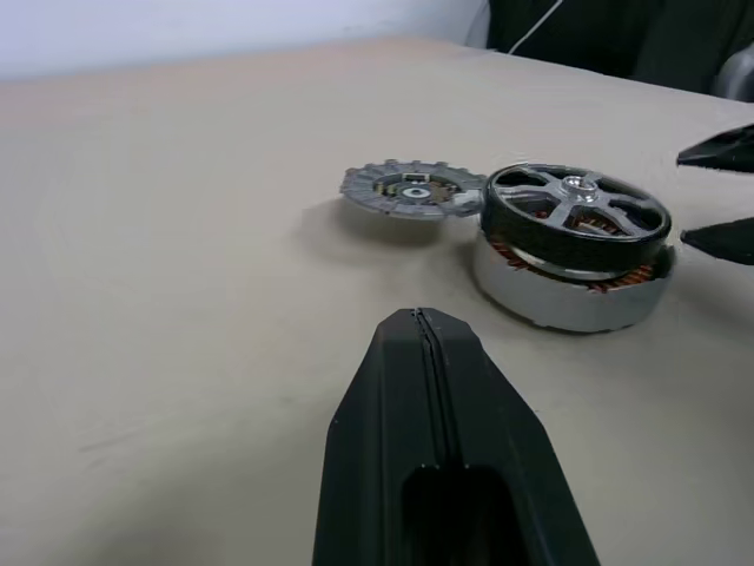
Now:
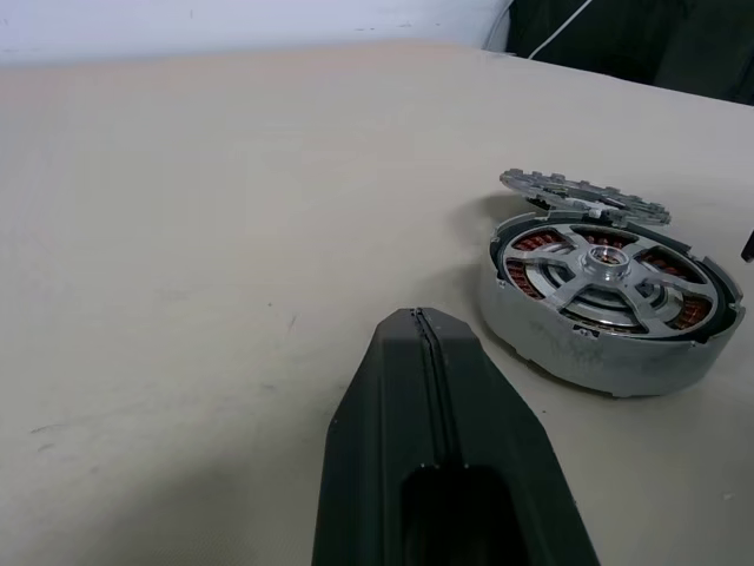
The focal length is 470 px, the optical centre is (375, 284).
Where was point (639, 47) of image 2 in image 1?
[617, 39]
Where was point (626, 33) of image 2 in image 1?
[604, 26]
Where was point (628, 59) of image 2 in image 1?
[607, 51]
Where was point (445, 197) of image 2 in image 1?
hidden
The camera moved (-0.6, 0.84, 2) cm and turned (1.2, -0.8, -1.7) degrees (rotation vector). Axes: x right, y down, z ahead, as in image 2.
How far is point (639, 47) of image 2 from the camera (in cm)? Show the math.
Match in image 1: (617, 39)
Lens distortion: small
Corrected for the turn = (617, 39) rotated by (-1.2, 0.8, 1.7) degrees = (630, 57)
Disparity in y = 57 - 47 = 10 px
Pixels from centre = 57 - 284 = -227 px
Depth = (focal length * move down - pixels from centre * move ahead) / disparity = (470 * 0.84 - (-227) * 2) / 10 = (394.8 - (-454)) / 10 = 848.8 / 10 = 84.9 cm
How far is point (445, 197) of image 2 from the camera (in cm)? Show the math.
Match in image 1: hidden, so can't triangulate
Depth ≈ 28.3 cm
